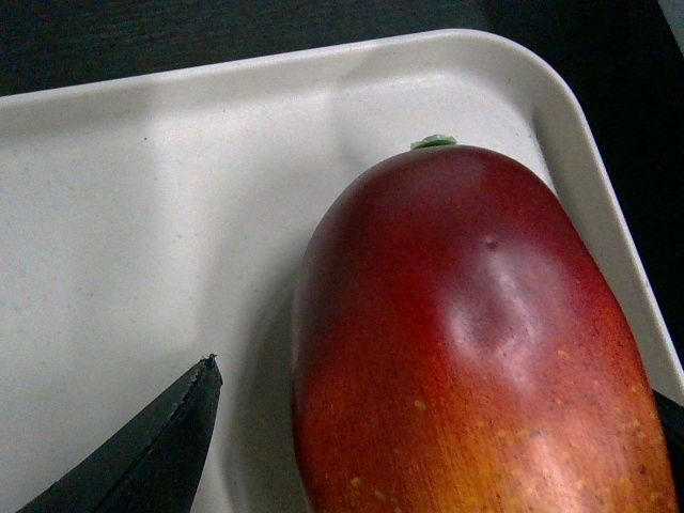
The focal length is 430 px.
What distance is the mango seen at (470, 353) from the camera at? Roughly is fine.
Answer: 6cm
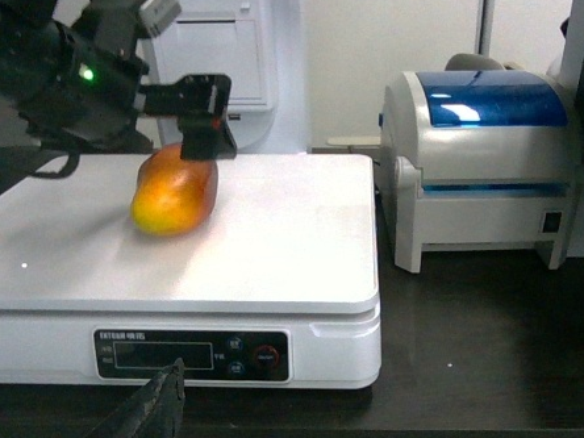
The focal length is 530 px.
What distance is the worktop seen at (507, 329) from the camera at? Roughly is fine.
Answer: 44cm
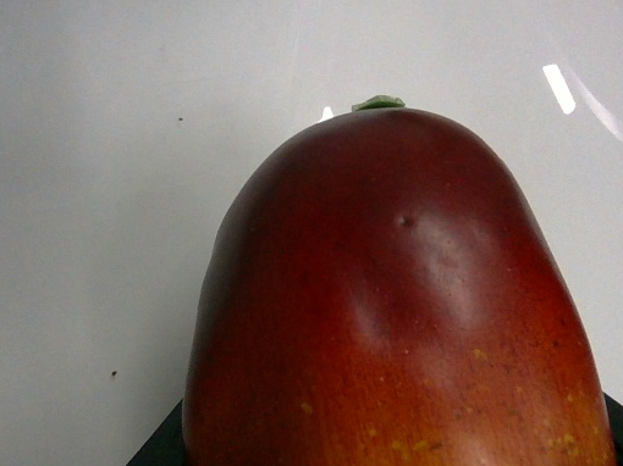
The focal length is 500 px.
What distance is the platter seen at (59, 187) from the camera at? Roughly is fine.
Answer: 14cm
